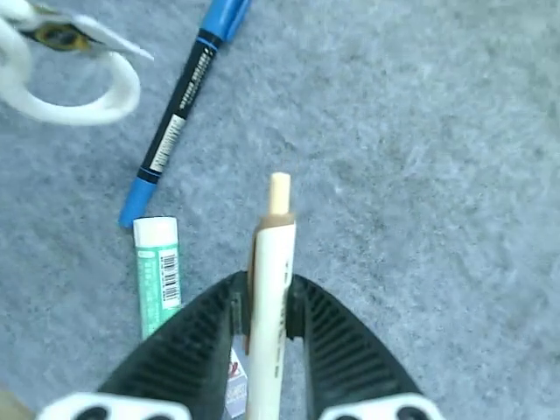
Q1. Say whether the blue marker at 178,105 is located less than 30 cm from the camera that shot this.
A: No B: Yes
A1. B

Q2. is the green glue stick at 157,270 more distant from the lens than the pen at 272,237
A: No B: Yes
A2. B

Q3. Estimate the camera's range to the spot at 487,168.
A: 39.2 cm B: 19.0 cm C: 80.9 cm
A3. B

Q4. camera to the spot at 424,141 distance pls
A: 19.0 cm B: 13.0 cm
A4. A

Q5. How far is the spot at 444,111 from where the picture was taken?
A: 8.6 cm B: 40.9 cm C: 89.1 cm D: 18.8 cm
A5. D

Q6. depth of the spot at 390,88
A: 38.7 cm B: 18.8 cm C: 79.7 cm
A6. B

